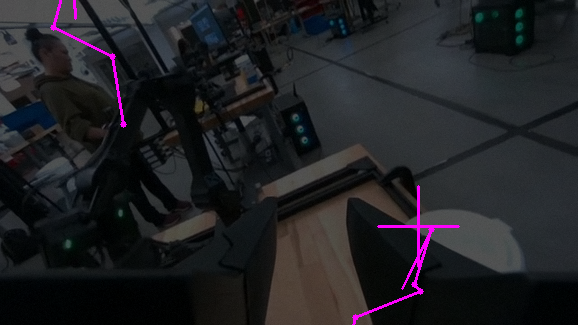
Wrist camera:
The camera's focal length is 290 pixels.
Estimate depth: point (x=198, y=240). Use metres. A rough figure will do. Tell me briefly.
Point (x=198, y=240) sits about 0.8 meters away.
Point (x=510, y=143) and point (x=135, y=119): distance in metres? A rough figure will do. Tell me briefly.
I'd say 2.2 meters.
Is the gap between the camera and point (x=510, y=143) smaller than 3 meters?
yes
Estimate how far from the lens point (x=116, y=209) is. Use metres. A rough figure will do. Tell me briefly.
0.5 meters from the camera.
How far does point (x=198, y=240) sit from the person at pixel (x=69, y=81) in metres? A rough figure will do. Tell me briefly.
I'd say 1.8 meters.
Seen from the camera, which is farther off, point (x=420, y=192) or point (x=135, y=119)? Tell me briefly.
I'd go with point (x=420, y=192).
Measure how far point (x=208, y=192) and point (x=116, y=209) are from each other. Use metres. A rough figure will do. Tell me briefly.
Approximately 0.2 meters.
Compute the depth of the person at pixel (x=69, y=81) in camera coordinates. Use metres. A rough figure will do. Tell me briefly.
The camera is 1.9 meters from the person at pixel (x=69, y=81).
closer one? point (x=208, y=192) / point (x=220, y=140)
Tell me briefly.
Point (x=208, y=192) is the nearer one.
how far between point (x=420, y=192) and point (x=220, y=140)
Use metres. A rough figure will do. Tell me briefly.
Around 2.2 meters.
